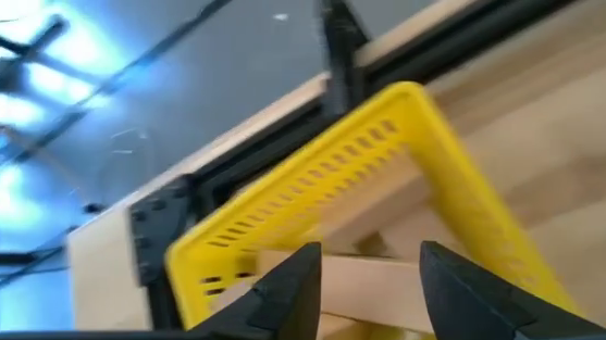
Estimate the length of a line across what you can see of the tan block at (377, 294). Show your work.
Actual size ≈ 2.7 cm
Endpoints: (375, 323), (380, 260)
Size in pixels = √((380 - 375)² + (323 - 260)²) = 63 px
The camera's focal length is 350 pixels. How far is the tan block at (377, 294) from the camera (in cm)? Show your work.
Distance = focal length · actual size / size in pixels = 350 · 2.7 / 63 = 15.0 cm
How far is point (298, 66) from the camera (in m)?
1.327
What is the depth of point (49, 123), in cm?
199.4
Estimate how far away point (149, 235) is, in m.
0.240
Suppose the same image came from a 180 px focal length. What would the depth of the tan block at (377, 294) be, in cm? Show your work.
Distance = focal length · actual size / size in pixels = 180 · 2.7 / 63 = 7.7 cm
